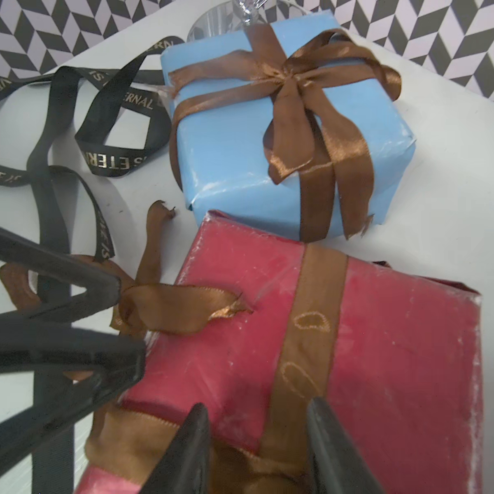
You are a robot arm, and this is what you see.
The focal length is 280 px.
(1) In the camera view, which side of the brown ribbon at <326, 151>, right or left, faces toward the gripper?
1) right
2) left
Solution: 2
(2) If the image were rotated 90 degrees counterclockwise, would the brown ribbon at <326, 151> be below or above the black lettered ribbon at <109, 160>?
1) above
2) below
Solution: 1
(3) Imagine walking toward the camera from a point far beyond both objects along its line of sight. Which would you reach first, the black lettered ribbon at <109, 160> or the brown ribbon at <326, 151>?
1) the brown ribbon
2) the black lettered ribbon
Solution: 2
